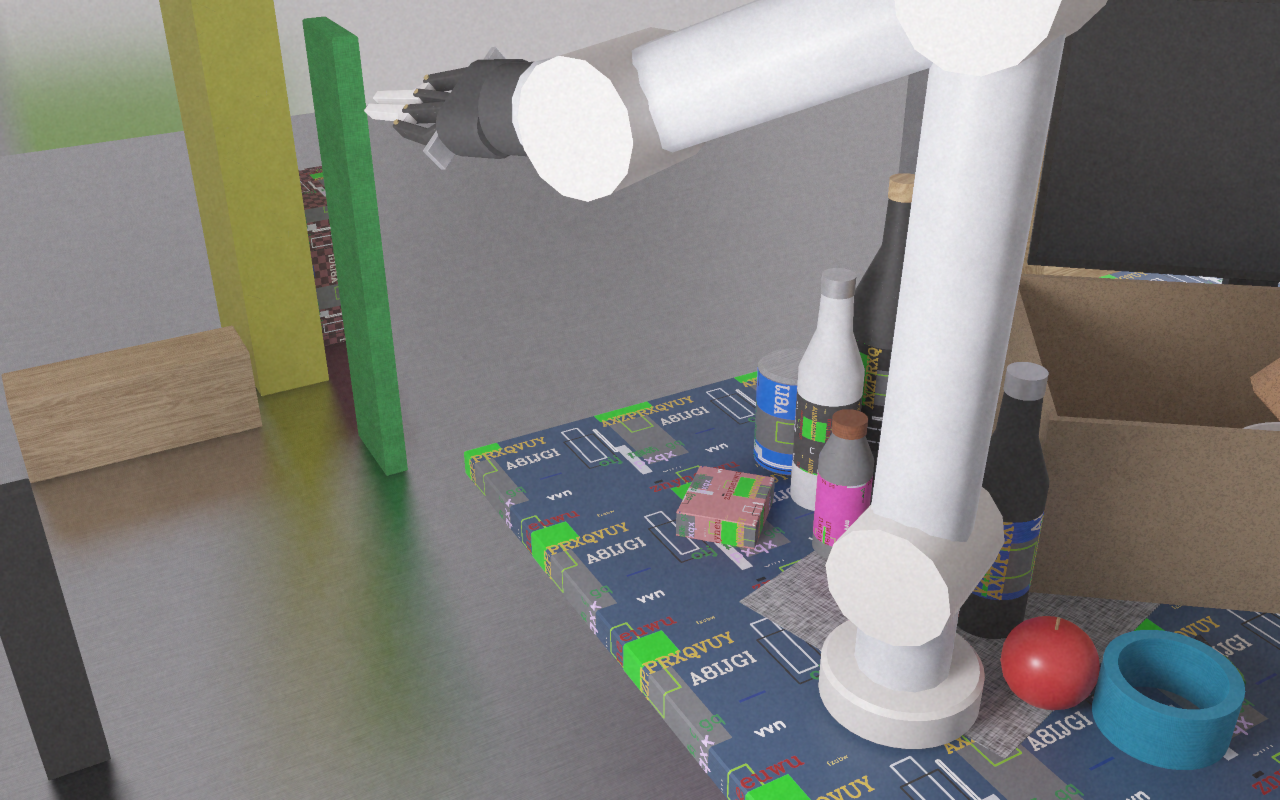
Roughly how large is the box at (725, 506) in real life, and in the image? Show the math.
Physical size ≈ 7.9 cm
Edges: (683, 499), (767, 514)
Size in pixels = √((767 − 683)² + (514 − 499)²) = 85 px
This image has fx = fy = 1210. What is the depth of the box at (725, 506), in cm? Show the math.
Distance = focal length × physical size ÷ size in pixels = 1210 × 7.9 ÷ 85 = 112.5 cm
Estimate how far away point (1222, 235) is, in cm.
140.4
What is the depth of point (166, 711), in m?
2.016
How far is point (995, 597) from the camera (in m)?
0.966
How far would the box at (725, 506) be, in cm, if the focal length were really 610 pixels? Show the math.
Distance = focal length × physical size ÷ size in pixels = 610 × 7.9 ÷ 85 = 56.7 cm
